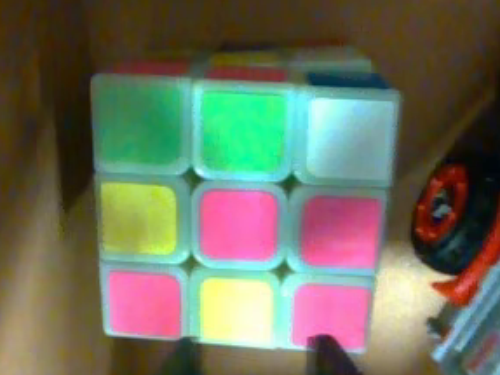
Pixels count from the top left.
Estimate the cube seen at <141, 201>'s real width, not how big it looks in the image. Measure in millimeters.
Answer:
18 millimeters.
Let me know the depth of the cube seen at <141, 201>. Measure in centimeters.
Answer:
10.9 centimeters.
